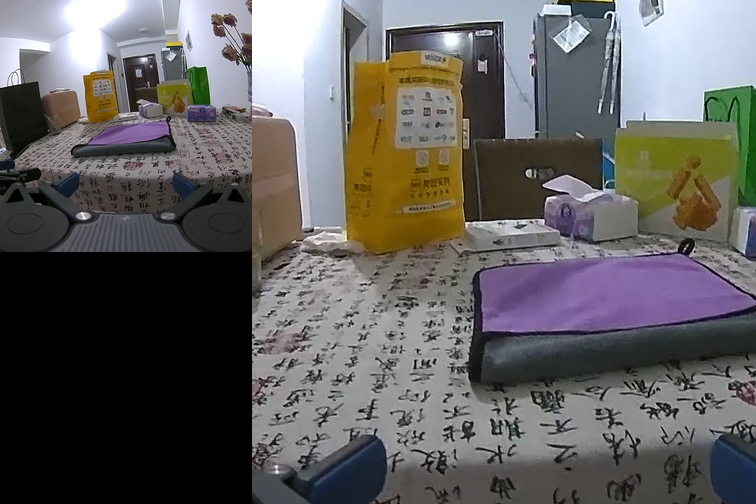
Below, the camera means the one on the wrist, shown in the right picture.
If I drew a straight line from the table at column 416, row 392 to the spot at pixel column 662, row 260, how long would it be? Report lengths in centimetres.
41.0
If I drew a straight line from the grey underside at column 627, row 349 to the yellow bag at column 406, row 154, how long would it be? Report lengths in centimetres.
51.0
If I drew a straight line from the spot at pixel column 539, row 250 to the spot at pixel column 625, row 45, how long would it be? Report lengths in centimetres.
279.9
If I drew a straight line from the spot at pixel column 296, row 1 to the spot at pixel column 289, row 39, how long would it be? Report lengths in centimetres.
26.0
